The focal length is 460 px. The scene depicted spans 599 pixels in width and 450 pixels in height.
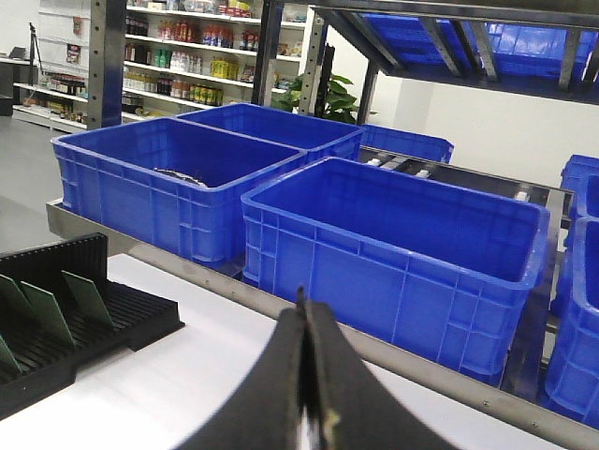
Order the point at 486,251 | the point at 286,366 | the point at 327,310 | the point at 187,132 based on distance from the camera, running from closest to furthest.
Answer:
the point at 286,366 → the point at 327,310 → the point at 486,251 → the point at 187,132

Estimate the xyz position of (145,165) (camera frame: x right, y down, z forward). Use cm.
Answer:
(-37.2, -12.0, 113.8)

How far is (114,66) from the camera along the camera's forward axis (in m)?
1.05

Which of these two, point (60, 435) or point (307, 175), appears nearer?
point (60, 435)

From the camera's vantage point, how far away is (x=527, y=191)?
138.3cm

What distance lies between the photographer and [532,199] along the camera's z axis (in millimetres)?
1329

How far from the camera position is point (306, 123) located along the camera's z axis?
4.292 ft

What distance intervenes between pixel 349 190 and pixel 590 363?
1.737ft

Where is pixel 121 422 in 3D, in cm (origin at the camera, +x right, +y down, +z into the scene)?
(-18.4, 21.8, 48.8)

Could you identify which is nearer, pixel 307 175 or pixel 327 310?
pixel 327 310

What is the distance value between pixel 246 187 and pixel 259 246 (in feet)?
0.43

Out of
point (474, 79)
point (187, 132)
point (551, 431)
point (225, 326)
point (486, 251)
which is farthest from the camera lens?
point (474, 79)

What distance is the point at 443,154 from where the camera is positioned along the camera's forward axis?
210.7 cm

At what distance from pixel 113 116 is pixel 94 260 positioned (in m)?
0.49

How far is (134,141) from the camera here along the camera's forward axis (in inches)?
43.22

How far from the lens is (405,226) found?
0.92 metres

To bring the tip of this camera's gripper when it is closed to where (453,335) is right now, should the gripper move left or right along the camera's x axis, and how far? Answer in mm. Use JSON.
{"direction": "right", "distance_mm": 202}

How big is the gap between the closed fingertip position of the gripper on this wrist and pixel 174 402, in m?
0.47

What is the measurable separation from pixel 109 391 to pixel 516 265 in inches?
26.86

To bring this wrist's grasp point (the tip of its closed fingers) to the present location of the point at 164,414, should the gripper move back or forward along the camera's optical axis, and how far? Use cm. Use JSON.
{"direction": "forward", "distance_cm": 39.1}

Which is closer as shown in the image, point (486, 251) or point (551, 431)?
point (551, 431)

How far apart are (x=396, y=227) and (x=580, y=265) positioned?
36.6cm

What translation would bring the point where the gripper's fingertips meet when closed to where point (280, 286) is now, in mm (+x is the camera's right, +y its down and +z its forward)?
(-29, 83, 621)

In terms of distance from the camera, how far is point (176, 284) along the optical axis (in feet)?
2.64

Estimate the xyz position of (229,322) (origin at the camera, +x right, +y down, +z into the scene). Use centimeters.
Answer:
(-10.3, 16.6, 71.1)

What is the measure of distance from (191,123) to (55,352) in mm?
717

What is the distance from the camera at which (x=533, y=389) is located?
0.59m
